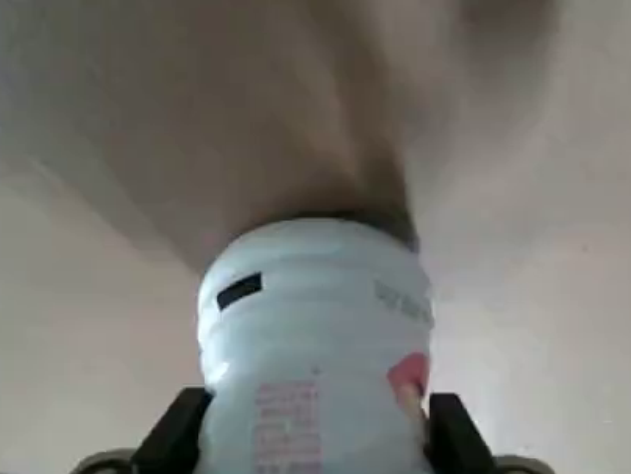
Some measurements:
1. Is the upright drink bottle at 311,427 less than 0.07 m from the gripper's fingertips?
yes
